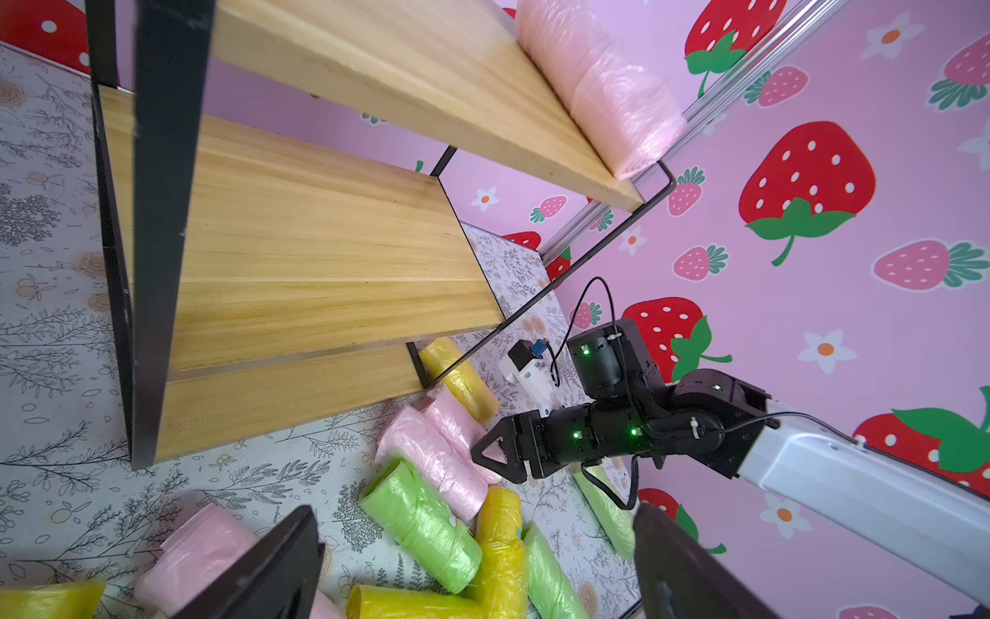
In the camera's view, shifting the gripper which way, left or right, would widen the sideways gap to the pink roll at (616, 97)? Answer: left
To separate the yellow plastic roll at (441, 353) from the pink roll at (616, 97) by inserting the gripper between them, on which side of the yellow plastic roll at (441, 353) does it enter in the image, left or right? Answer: right
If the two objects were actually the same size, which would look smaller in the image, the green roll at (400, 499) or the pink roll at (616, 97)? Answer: the green roll
